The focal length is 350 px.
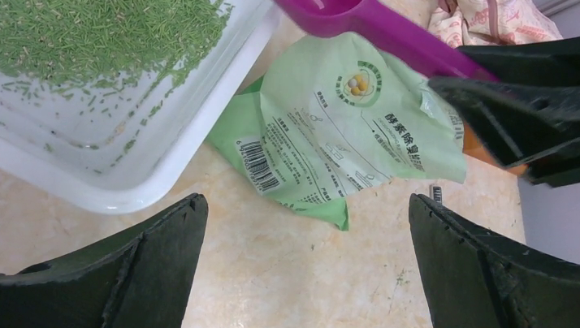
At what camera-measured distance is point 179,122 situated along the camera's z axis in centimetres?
41.0

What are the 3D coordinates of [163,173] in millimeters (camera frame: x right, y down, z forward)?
(-90, 7, 255)

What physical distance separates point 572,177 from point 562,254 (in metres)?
0.78

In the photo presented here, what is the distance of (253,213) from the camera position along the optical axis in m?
0.45

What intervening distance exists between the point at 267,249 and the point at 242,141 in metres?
0.14

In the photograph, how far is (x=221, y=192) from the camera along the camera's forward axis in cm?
42.8

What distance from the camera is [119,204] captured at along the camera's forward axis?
0.776ft

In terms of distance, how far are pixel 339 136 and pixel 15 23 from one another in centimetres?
33.0

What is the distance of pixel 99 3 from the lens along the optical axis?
382mm

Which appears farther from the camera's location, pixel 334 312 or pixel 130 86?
pixel 334 312

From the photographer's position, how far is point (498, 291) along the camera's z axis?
0.254 ft

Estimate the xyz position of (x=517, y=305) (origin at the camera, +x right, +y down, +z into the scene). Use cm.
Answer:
(4.7, 2.9, 7.0)

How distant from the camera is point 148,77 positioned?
0.40 m

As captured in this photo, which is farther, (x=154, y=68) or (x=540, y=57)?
(x=154, y=68)

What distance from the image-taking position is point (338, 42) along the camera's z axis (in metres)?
0.33

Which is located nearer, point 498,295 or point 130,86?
point 498,295

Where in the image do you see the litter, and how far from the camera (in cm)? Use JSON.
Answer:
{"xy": [80, 19], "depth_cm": 37.2}

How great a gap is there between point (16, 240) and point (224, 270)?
19.9cm

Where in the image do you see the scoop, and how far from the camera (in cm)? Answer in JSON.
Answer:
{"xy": [339, 0], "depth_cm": 25.9}
